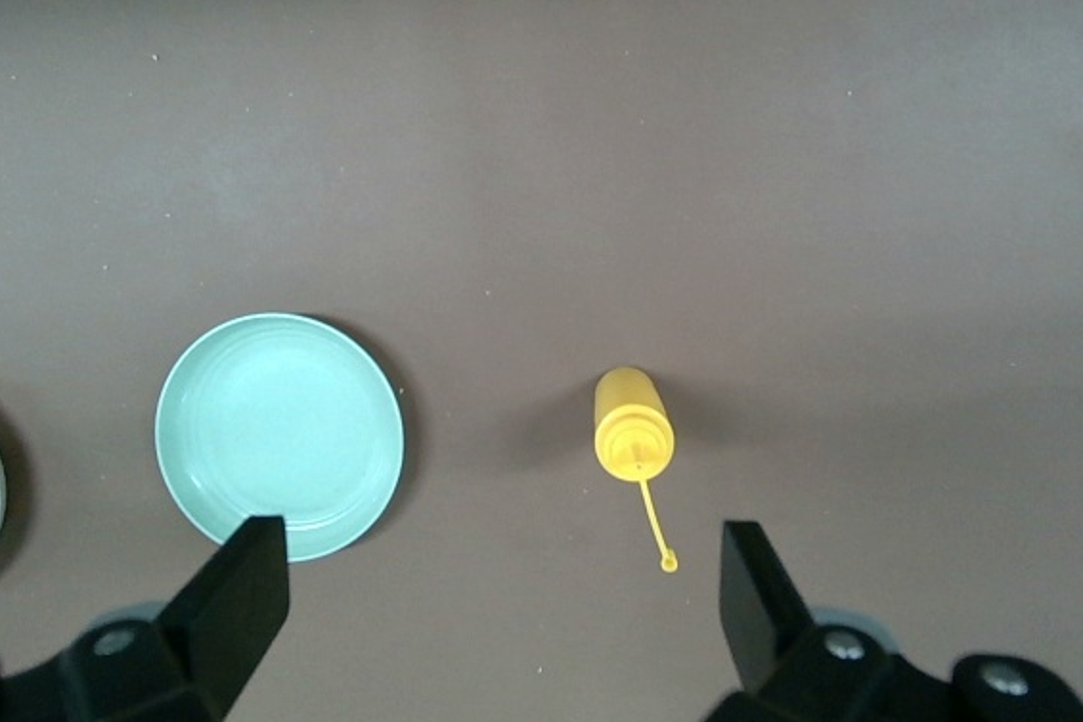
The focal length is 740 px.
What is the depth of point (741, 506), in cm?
58.6
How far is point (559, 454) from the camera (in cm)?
59.2
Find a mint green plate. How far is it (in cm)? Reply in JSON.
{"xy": [276, 418], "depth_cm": 59.4}
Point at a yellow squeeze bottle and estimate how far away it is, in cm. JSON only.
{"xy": [634, 435], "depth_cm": 43.5}
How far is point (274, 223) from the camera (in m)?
0.59
